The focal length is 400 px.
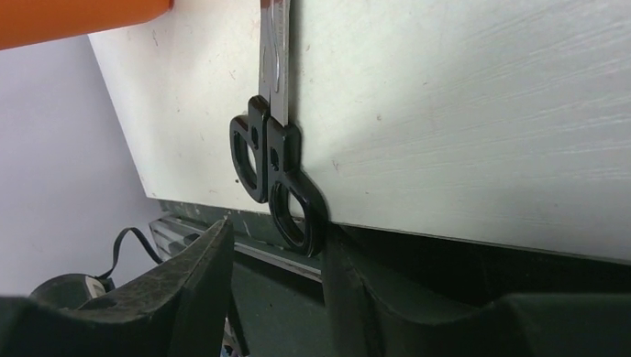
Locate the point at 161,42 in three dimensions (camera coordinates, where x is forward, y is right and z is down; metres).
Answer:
(0.222, -0.088, -0.078)

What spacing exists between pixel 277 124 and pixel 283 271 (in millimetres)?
100

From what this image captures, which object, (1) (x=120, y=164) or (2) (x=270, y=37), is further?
(1) (x=120, y=164)

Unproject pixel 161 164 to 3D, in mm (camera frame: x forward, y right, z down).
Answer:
(360, -143, -13)

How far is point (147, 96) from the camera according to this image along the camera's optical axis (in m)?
0.32

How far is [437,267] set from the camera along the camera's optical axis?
110 millimetres

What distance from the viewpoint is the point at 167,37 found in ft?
0.69

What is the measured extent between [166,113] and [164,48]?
0.06 meters

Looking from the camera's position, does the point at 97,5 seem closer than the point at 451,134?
No

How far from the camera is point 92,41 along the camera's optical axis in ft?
1.70

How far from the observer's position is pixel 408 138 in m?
0.08

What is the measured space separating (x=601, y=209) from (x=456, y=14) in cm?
3.6

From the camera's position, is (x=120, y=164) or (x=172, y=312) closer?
(x=172, y=312)

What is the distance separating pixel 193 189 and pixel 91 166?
38.6 cm

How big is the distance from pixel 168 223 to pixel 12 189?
237 mm

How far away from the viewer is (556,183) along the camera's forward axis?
0.06m

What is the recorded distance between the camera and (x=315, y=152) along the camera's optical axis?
11.7cm

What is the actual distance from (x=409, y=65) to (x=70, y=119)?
62.0 cm

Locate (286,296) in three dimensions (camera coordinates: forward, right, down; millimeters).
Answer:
(188, -14, 56)

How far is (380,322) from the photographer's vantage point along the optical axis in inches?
2.52

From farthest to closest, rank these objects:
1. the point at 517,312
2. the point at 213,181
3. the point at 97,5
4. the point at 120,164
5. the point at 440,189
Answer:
the point at 120,164
the point at 213,181
the point at 97,5
the point at 440,189
the point at 517,312

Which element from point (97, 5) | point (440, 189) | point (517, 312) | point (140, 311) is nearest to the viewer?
point (517, 312)

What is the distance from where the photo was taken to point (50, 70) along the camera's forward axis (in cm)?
55.1
